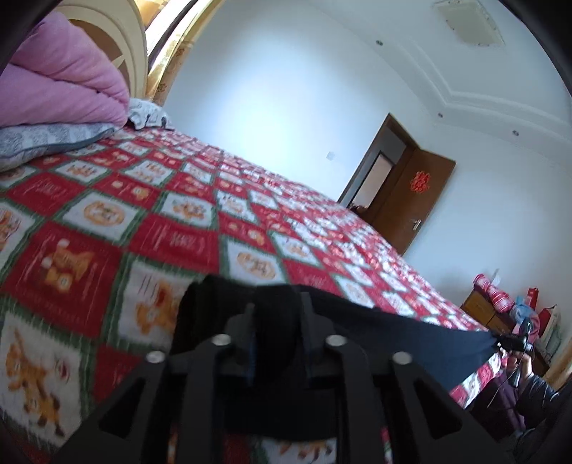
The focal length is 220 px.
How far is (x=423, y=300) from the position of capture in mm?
549

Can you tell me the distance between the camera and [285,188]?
1064mm

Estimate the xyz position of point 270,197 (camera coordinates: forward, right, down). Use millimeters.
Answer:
(653, -27, -139)

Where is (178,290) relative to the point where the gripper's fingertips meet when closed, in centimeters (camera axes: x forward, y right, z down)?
(3.7, -8.5, 0.5)

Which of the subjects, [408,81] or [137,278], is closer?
[137,278]

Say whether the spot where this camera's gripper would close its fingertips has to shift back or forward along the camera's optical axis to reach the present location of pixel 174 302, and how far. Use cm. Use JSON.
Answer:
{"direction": "forward", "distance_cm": 2.6}

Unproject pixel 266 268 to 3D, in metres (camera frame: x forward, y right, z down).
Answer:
(0.277, -0.017, 0.032)

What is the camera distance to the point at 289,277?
28.5 cm

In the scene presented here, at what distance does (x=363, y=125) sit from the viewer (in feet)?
7.83

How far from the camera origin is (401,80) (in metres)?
2.08

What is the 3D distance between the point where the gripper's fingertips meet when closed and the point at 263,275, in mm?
129

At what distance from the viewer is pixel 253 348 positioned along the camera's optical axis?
3.10 inches

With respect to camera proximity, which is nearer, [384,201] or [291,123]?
[291,123]

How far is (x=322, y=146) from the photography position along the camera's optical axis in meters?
2.42

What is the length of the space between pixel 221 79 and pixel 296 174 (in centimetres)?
141.9

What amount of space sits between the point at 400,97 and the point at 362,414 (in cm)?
349.8

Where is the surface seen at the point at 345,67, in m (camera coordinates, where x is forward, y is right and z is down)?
(1.918, 0.807, -2.139)

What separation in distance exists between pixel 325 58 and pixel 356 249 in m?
2.47

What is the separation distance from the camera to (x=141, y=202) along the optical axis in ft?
0.81

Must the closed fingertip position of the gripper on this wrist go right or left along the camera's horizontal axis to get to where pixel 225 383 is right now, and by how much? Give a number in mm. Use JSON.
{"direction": "left", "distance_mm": 18}

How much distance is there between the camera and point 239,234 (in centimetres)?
32.1

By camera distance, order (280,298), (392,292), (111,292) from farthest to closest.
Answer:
(392,292) > (111,292) > (280,298)

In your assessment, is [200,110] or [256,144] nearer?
[200,110]

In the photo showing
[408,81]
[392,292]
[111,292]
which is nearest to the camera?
[111,292]

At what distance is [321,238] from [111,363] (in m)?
0.57

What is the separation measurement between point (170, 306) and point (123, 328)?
45 millimetres

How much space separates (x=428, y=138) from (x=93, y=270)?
3.96 meters
